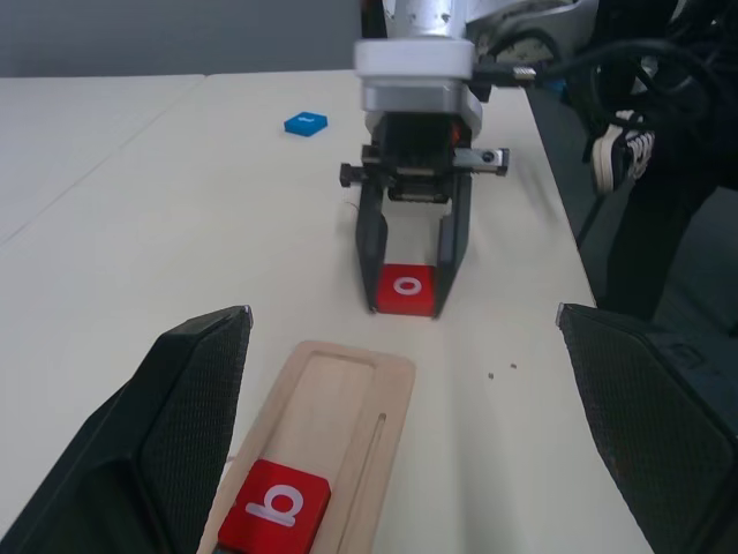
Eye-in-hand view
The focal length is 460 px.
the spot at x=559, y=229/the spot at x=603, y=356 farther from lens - The spot at x=559, y=229
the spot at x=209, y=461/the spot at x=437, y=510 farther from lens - The spot at x=437, y=510
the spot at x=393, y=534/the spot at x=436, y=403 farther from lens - The spot at x=436, y=403
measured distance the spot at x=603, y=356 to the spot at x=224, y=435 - 7.2 cm
